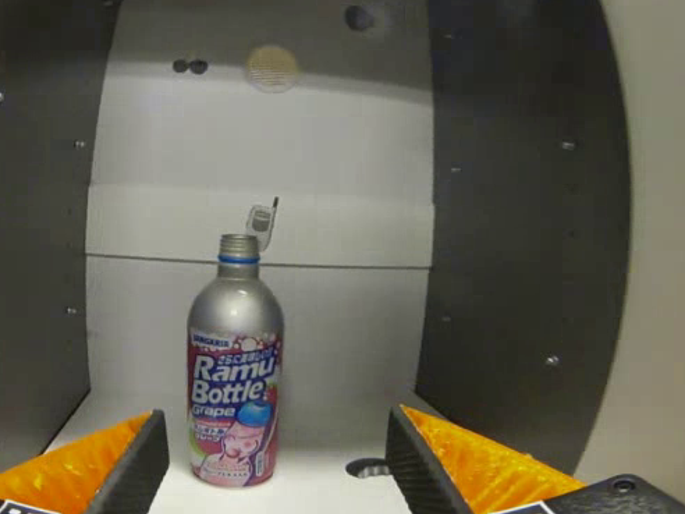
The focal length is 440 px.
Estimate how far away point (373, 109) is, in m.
0.427
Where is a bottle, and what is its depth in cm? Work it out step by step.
Position in the image: (230, 372)
Edges: (188, 359), (280, 362)
Span in the image = √((280 - 188)² + (362 - 359)²) = 92 px
Actual span ≈ 5.4 cm
Distance from the camera = focal length · actual span / span in the image = 440 · 5.4 / 92 = 25.8 cm
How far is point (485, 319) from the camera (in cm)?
32.7
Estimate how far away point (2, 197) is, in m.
0.212
